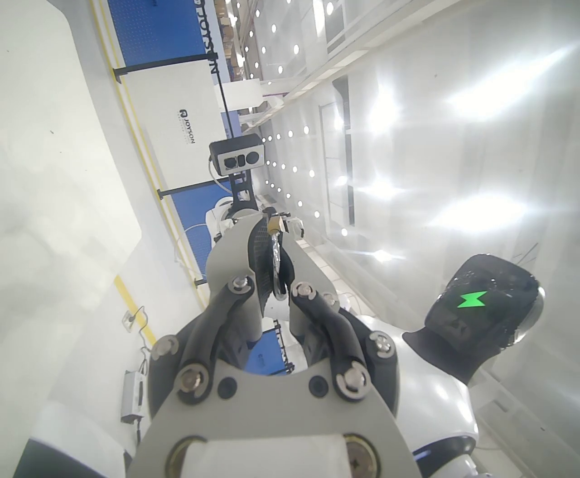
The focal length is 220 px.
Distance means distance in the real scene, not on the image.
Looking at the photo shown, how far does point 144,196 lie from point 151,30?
187.7 cm

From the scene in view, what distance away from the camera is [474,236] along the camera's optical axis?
11.587 ft

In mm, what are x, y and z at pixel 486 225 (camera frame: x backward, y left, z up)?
(-3355, -3329, 221)

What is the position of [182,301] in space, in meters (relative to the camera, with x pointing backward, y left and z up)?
(-2.794, 1.286, -0.819)

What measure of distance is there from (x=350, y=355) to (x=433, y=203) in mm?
4842

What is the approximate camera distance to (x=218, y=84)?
2.652 m

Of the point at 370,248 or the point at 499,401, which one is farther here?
the point at 370,248

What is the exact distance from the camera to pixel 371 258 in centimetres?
566.4

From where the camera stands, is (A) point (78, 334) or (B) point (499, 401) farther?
(B) point (499, 401)

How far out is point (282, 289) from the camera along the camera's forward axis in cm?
11.8

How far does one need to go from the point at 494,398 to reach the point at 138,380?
15.741 feet

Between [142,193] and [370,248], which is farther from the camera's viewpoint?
[370,248]

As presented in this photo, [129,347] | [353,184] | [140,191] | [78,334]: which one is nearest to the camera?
[78,334]

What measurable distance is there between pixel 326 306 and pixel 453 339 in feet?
1.685

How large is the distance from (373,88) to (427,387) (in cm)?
547.9

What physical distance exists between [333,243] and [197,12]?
592.5 centimetres

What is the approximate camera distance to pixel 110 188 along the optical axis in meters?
0.554

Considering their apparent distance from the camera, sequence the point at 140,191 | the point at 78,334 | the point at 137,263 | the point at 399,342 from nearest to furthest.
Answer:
1. the point at 78,334
2. the point at 399,342
3. the point at 137,263
4. the point at 140,191

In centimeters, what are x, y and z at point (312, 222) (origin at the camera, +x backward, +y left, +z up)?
(-756.9, -108.8, 55.5)

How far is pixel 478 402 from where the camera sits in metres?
3.034

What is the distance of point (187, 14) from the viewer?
2.250 m

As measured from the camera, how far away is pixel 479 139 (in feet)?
10.242

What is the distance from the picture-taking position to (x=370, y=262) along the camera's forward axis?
5.720 m
